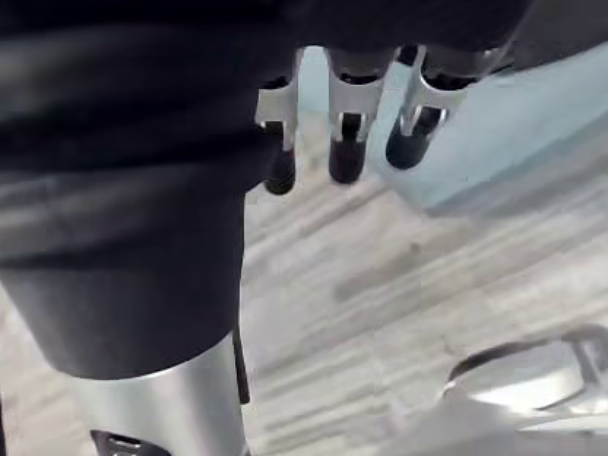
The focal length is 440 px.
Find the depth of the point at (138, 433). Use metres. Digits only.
0.065
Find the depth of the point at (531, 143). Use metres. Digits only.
0.519
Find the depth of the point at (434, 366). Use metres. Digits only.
0.544
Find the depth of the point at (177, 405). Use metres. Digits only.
0.065
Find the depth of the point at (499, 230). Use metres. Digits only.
0.539
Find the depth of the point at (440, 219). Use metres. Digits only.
0.577
